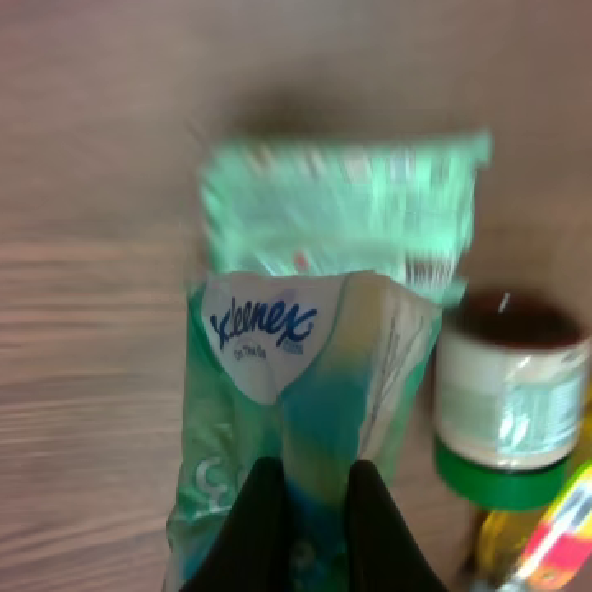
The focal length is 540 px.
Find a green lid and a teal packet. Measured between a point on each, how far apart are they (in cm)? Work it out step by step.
Green lid: at (499, 490), depth: about 23.8 cm
Teal packet: at (360, 189), depth: about 22.2 cm
Offset across the image: about 14.6 cm
Depth offset = 23.8 - 22.2 = 1.6 cm
Total distance = sqrt(offset across the image^2 + depth offset^2) = sqrt(14.6^2 + 1.6^2) = 14.7 cm
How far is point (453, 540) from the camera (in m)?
0.335
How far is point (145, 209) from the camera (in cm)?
24.1
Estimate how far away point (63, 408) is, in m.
0.275
